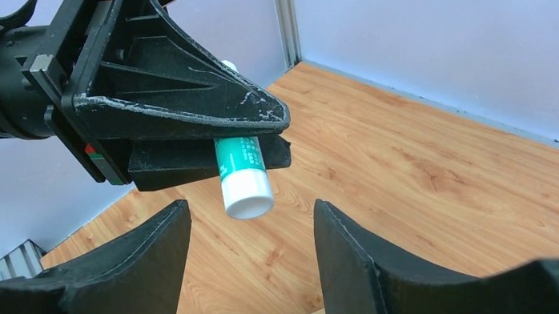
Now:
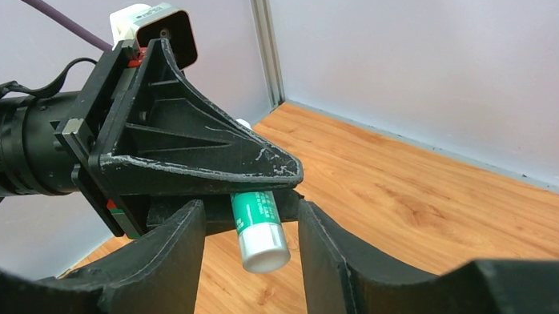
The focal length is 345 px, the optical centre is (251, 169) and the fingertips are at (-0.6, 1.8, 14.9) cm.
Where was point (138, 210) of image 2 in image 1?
[119, 155]
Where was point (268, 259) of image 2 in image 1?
[253, 205]
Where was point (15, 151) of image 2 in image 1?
out of view
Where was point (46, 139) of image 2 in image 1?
[15, 77]
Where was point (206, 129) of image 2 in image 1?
[188, 70]
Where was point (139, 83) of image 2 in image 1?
[115, 18]
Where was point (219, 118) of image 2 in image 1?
[202, 59]
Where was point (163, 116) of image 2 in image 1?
[143, 55]
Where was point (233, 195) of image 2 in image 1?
[217, 140]
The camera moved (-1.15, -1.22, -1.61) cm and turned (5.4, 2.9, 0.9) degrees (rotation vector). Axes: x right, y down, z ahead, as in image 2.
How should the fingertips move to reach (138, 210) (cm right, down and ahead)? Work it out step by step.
Match in image 1: (119, 155)
Lens distortion: small
Without the rotation = (119, 155) rotated by (-5.4, -2.9, -0.9) degrees = (98, 190)
Parallax in x = 98 − 138 = -40 px
Pixels from centre = 98 − 251 = -153 px
Depth = (focal length × move right − pixels from centre × move ahead) ÷ parallax = (345 × (-1.15) − (-153) × (-1.61)) ÷ (-40) = (-396.75 − 246.33) ÷ (-40) = -643.08 ÷ (-40) = 16.1 cm
Right of the camera = (x − centre x) × depth ÷ focal length = (138 − 251) × 16.1 ÷ 345 = -5.3 cm
Down from the camera = (y − centre y) × depth ÷ focal length = (210 − 169) × 16.1 ÷ 345 = 1.9 cm
Offset = (right, down, depth) − fingertips = (-5.3, 1.9, 16.1) − (-0.6, 1.8, 14.9) = (-4.7, 0.1, 1.2) cm
Between the fingers? maybe
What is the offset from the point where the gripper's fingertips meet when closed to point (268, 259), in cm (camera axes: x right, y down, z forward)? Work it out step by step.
Match in image 1: (253, 205)
Lens distortion: small
Without the rotation = (253, 205) rotated by (-5.4, -2.9, -0.9) degrees = (236, 238)
Parallax in x = 236 − 268 = -32 px
Pixels from centre = 236 − 251 = -15 px
Depth = (focal length × move right − pixels from centre × move ahead) ÷ parallax = (345 × (-1.15) − (-15) × (-1.61)) ÷ (-32) = (-396.75 − 24.15) ÷ (-32) = -420.9 ÷ (-32) = 13.2 cm
Right of the camera = (x − centre x) × depth ÷ focal length = (268 − 251) × 13.2 ÷ 345 = 0.7 cm
Down from the camera = (y − centre y) × depth ÷ focal length = (259 − 169) × 13.2 ÷ 345 = 3.4 cm
Offset = (right, down, depth) − fingertips = (0.7, 3.4, 13.2) − (-0.6, 1.8, 14.9) = (1.3, 1.6, -1.7) cm
Between the fingers? yes
